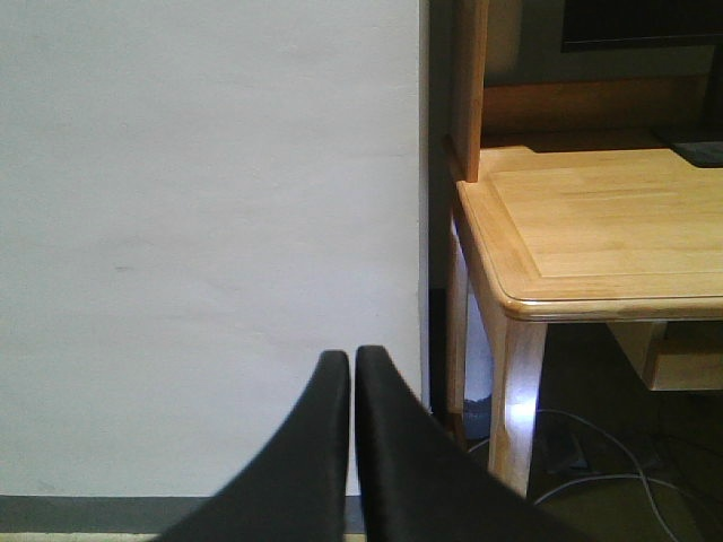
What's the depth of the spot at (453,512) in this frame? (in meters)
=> 0.06 meters.
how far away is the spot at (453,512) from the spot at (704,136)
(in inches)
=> 37 inches.
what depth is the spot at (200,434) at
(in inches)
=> 38 inches.
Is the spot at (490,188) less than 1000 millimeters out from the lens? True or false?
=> True.
